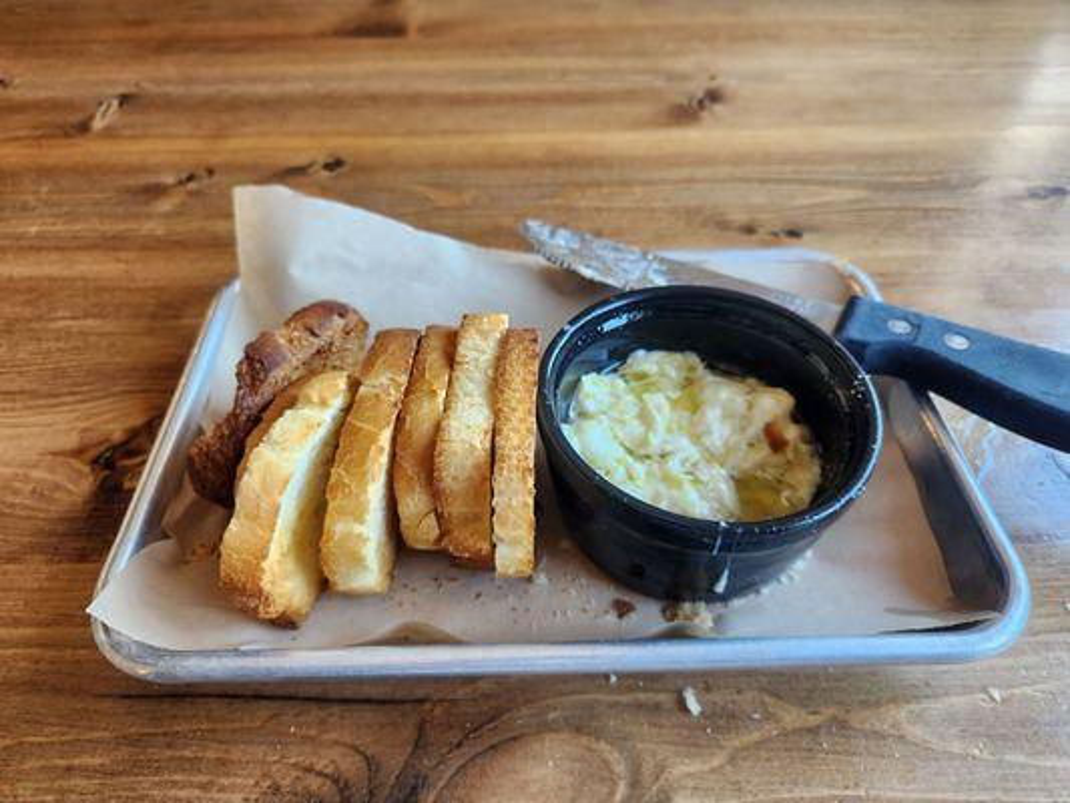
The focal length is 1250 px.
Between the serrated knife blade at x=653, y=270 and the bread slice at x=368, y=472, the one that comes first in depth is the bread slice.
The range from the camera to the parchment paper at x=565, y=585 is 12.8 in.
The nearer to the camera, of the surface at x=605, y=382 and the surface at x=789, y=209, is the surface at x=605, y=382.
The vector from the bread slice at x=368, y=472 to the parchment paper at x=565, y=585 has a length of 2.3 in.
From the lens, the surface at x=757, y=205 is about 18.4 in away.
